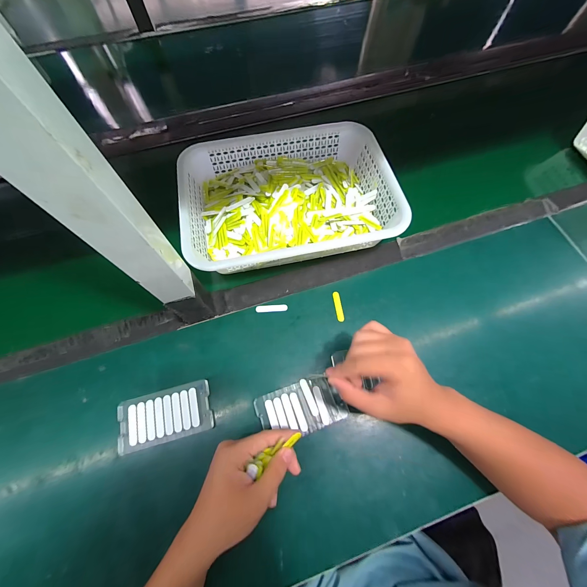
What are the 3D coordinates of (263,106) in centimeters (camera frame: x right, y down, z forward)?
(-7.6, -48.3, 65.7)

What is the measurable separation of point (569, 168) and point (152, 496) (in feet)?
3.275

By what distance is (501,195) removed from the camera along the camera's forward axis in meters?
0.908

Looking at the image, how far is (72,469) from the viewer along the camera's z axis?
33.9cm

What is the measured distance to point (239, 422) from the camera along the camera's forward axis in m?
0.356

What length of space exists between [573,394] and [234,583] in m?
0.537

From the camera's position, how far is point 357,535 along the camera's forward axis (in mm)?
311

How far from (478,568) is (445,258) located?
18.84 inches

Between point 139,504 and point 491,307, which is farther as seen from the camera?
point 491,307

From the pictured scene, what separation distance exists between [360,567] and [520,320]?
439 millimetres

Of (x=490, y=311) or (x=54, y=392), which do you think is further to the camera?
(x=490, y=311)

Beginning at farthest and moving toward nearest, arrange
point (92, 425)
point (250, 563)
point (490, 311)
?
point (490, 311) > point (92, 425) > point (250, 563)

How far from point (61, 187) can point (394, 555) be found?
55.6 cm

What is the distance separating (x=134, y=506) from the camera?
1.045 feet

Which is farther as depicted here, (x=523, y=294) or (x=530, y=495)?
(x=523, y=294)

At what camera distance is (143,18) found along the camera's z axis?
2.414ft

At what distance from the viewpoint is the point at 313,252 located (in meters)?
0.423

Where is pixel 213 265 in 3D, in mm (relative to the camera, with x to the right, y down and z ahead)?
(-124, -43, 395)

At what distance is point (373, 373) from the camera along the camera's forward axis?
266 millimetres

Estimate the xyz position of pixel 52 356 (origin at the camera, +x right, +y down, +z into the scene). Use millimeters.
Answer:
(-370, 97, 391)

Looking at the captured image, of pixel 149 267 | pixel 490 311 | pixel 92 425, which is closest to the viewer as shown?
pixel 149 267

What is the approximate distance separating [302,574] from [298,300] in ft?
1.121

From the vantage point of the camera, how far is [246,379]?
1.256ft
